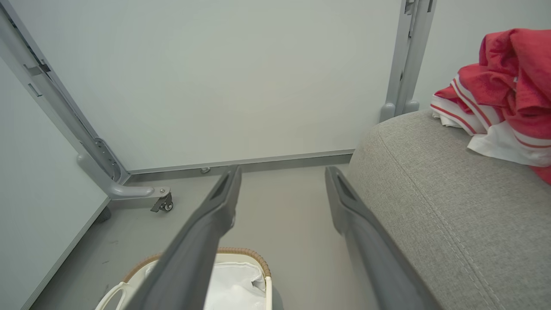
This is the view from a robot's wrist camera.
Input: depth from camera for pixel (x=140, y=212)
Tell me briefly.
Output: The range from the camera to pixel (x=140, y=212) is 29.2 in.
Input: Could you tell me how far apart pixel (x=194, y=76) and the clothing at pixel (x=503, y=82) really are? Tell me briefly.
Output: The straight-line distance between pixel (x=194, y=76) and the clothing at pixel (x=503, y=82) is 24.5 in.
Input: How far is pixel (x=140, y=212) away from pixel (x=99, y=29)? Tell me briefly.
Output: Straight-line distance, pixel (x=140, y=212) to pixel (x=99, y=29): 22.7 in.
